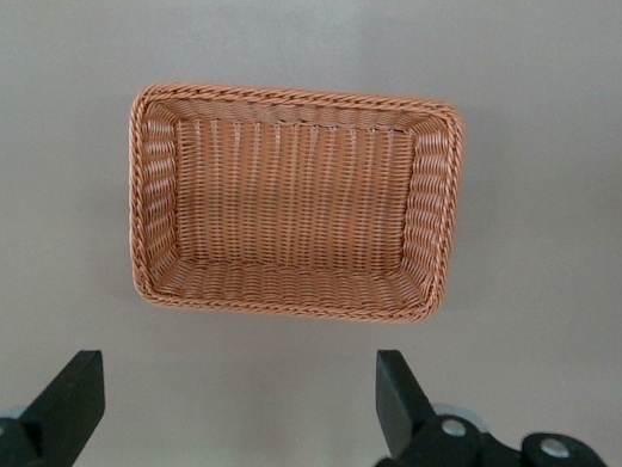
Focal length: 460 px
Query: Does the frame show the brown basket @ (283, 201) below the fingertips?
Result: no
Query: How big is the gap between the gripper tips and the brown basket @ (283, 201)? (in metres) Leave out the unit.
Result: 0.384
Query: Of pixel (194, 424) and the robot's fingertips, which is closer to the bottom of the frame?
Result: pixel (194, 424)
